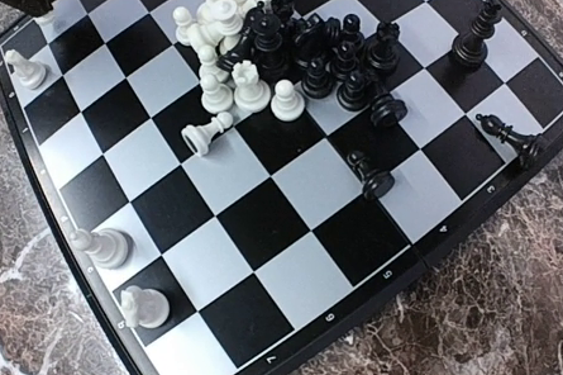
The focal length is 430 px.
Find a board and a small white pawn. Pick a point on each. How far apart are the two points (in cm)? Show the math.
Board: pixel (266, 248), depth ≈ 19.3 cm
Small white pawn: pixel (289, 103), depth ≈ 19.9 cm
Difference across the image ≈ 6.7 cm
Depth difference = 19.9 − 19.3 = 0.6 cm
Total distance = √(difference across the image² + depth difference²) = √(6.7² + 0.6²) = 6.7 cm
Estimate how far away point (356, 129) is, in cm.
20.4
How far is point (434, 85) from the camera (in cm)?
20.6
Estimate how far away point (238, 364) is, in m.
0.182
